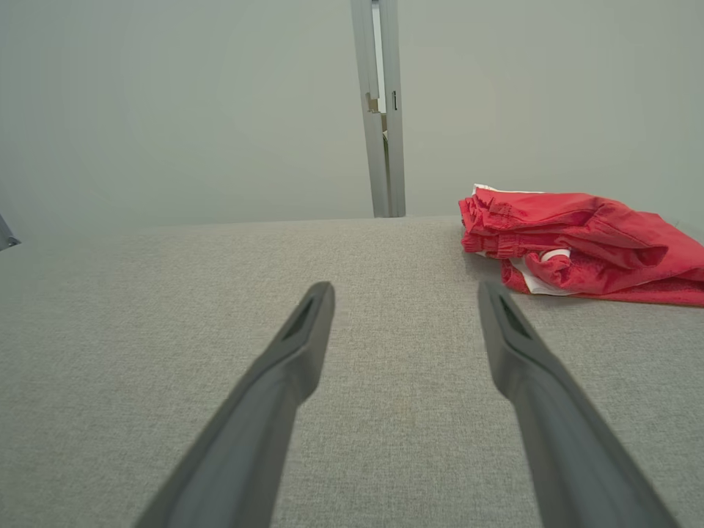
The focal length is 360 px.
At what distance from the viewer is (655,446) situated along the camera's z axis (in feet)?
0.636

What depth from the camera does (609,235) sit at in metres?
0.265

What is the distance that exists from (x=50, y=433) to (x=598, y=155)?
882 millimetres

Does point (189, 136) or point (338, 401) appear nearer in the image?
point (338, 401)

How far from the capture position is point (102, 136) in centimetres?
84.5

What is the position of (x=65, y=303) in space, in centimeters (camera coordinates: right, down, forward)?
(-29.6, 4.1, 40.6)

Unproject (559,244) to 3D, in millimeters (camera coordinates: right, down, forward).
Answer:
(175, -16, 289)

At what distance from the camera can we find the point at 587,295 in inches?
11.75

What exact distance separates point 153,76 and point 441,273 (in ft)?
2.420

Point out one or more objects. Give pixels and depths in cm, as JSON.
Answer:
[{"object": "garment", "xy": [606, 242], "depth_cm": 27.2}, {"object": "post", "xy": [394, 147], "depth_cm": 75.3}]

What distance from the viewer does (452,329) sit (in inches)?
11.46

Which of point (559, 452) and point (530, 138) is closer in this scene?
point (559, 452)

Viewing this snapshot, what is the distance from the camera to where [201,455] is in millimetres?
62

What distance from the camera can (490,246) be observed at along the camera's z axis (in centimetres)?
32.2

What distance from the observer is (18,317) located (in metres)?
0.397

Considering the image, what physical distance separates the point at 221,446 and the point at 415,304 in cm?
27.1

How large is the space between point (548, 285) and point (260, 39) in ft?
2.227

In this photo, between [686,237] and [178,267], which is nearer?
[686,237]
